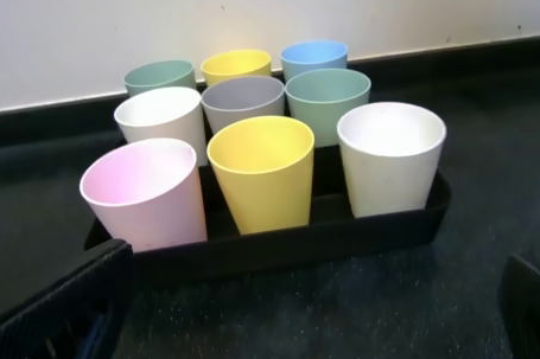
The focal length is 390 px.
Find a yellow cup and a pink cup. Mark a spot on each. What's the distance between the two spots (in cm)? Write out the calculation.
Yellow cup: at (261, 147), depth: about 30.8 cm
Pink cup: at (140, 183), depth: about 29.1 cm
Offset in the image plane: about 9.4 cm
Depth offset = 30.8 - 29.1 = 1.7 cm
Distance = sqrt(offset in the image plane^2 + depth offset^2) = sqrt(9.4^2 + 1.7^2) = 9.6 cm
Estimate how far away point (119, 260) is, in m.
0.091
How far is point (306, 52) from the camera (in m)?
0.465
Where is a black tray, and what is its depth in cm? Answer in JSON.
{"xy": [341, 235], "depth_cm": 27.7}
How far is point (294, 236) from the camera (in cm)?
27.1
